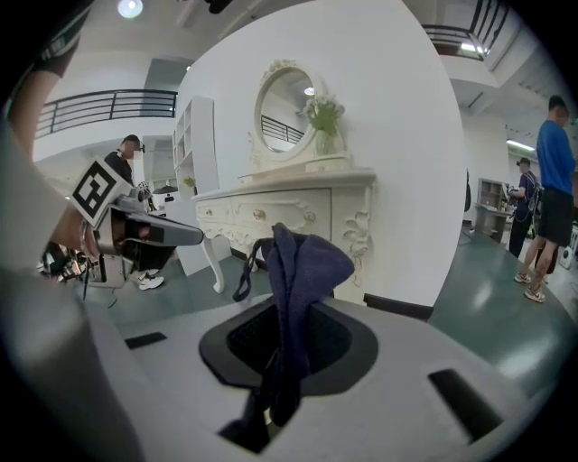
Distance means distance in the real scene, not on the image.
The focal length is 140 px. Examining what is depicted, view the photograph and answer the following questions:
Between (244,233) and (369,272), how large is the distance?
68.3cm

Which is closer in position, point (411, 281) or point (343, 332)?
point (343, 332)

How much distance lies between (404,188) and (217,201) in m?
0.85

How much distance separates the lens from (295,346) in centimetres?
8.3

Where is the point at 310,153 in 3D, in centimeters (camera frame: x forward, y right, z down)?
(66.7, 10.4, -38.7)

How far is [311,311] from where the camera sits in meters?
0.08

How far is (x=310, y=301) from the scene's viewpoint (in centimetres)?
8.3

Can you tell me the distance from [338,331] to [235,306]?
6.5 cm

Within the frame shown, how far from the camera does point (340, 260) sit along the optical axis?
0.10m

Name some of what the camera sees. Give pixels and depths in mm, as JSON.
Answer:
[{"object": "cloth", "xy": [298, 271], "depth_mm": 95}]

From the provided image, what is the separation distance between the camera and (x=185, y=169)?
1.58 m

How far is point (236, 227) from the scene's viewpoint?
0.54 meters

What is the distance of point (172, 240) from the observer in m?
0.14

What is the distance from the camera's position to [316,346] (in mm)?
75

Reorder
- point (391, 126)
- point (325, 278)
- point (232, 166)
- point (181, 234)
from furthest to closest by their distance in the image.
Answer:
point (232, 166) > point (391, 126) > point (181, 234) > point (325, 278)

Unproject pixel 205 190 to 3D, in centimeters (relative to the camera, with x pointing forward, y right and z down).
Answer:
(128.3, -90.5, -38.0)

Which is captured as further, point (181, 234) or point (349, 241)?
point (349, 241)

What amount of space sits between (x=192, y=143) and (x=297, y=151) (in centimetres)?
119.2
